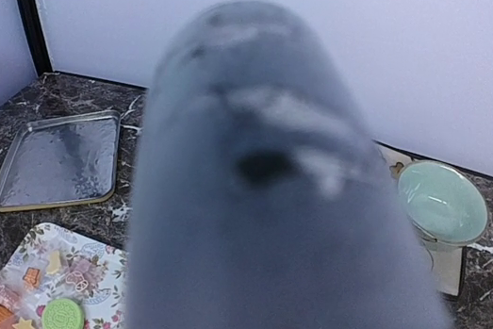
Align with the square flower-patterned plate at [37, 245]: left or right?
left
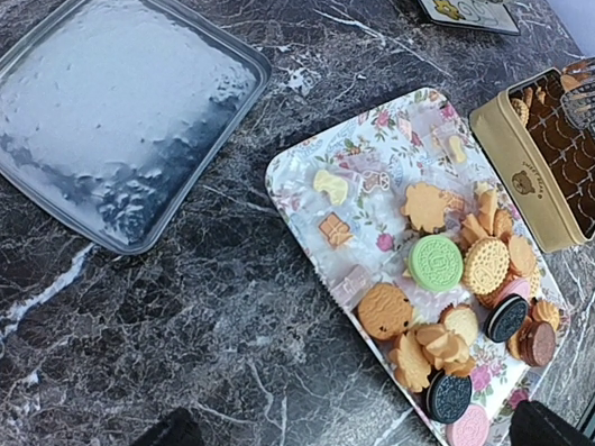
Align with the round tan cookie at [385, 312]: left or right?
right
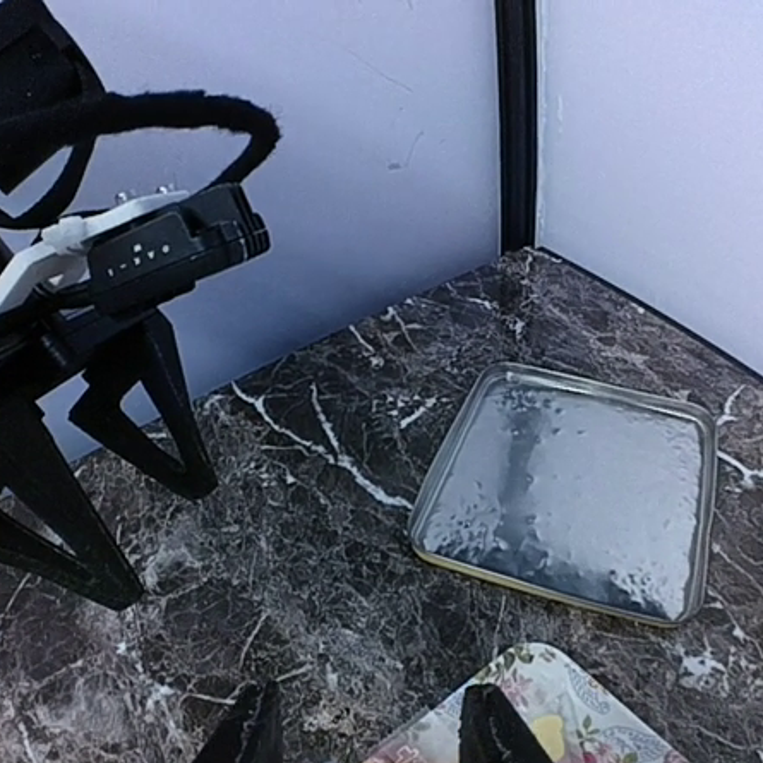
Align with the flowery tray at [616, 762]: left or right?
right
